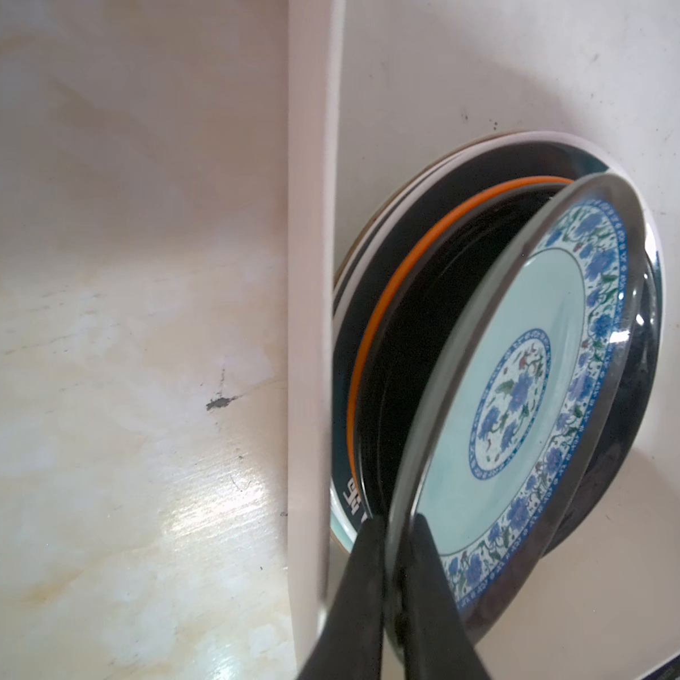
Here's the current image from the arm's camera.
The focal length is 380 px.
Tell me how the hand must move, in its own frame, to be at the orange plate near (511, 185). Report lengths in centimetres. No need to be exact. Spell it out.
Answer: four centimetres right, seven centimetres up and seven centimetres forward
